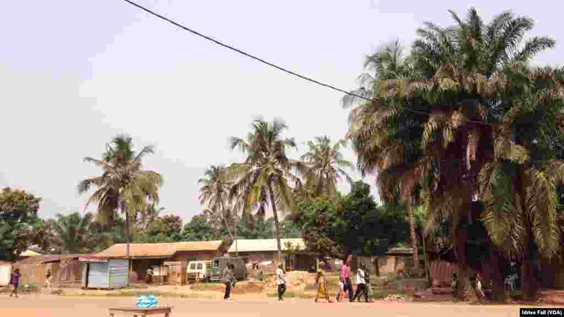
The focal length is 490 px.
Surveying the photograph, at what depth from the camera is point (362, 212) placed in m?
36.2

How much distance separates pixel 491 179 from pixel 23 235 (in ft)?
137

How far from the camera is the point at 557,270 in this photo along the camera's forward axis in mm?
20984

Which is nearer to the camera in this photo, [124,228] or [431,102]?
[431,102]

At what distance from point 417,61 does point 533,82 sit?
4.65 meters

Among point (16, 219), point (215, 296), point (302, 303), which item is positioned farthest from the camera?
point (16, 219)

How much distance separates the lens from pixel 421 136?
21312mm

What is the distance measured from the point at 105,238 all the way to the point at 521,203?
5480 cm

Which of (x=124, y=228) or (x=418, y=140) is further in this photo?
(x=124, y=228)

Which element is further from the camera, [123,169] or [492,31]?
[123,169]

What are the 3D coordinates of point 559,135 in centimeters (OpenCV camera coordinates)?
(1139, -94, 2014)

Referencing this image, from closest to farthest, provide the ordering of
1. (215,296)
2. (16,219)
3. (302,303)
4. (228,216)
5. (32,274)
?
(302,303) → (215,296) → (32,274) → (16,219) → (228,216)

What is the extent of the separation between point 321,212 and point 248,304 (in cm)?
2058

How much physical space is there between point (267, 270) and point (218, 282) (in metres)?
11.8

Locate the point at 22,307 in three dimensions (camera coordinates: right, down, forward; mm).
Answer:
(-9770, 5605, 18453)

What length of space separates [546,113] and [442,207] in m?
5.37

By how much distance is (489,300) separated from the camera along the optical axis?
19.7 metres

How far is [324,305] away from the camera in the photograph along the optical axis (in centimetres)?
1758

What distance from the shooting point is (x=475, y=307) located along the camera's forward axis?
16.5 metres

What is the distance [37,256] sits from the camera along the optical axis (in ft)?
139

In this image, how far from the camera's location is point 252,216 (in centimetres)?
3534

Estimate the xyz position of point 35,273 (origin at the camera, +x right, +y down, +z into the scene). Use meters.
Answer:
(-17.89, 8.37, 35.59)

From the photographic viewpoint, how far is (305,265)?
50531 mm
